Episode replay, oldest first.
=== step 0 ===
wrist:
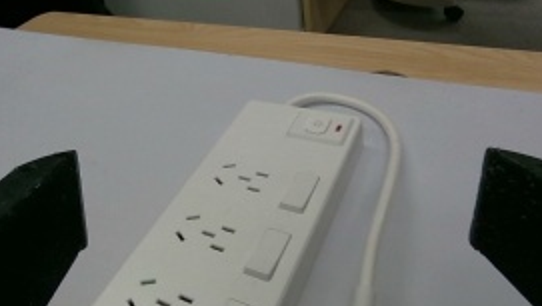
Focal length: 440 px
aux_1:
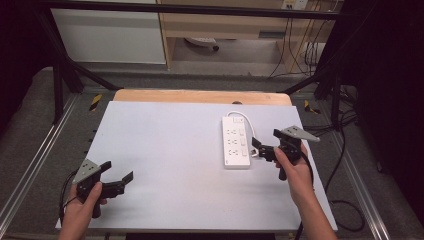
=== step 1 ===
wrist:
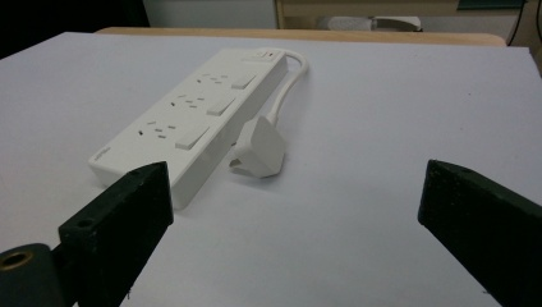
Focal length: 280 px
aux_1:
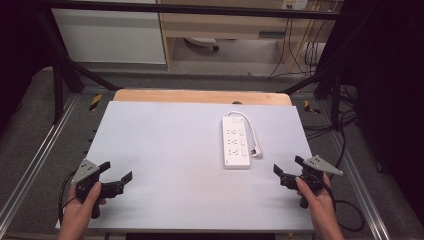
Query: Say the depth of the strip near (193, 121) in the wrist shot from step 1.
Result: Around 9.1 inches.
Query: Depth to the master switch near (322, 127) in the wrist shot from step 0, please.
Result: Around 11.2 inches.
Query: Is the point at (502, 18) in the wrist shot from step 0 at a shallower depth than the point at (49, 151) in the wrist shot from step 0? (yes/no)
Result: No.
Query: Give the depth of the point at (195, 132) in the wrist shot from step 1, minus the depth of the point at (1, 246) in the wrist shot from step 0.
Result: 6.1 inches.
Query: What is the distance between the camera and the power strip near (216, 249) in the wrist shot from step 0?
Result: Around 8.9 inches.
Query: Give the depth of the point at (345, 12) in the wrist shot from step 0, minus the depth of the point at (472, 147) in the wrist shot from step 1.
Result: 62.1 inches.
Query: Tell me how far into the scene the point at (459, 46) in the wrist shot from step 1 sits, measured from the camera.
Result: Around 12.7 inches.
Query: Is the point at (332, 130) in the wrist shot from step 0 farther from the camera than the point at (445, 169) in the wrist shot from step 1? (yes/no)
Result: Yes.
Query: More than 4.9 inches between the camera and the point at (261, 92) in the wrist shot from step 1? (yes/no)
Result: Yes.
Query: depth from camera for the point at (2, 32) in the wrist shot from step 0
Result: Around 22.0 inches.
